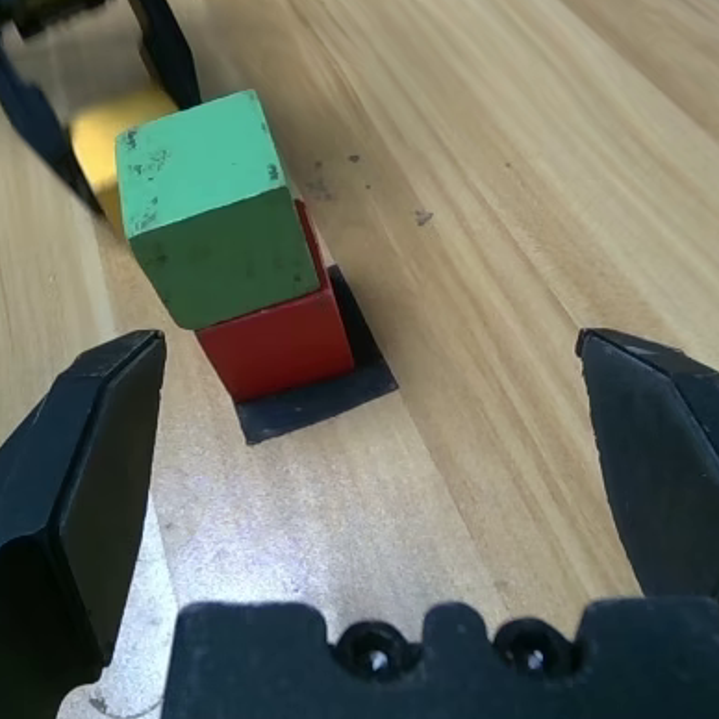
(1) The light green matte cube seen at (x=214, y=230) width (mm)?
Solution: 40 mm
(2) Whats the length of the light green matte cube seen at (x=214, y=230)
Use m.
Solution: 0.056 m
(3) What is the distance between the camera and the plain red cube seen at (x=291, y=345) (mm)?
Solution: 213 mm
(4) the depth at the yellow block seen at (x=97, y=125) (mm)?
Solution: 260 mm
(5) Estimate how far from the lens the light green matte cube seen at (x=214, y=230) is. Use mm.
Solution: 175 mm
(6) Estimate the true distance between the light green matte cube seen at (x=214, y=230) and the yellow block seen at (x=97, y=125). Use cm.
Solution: 11.1 cm
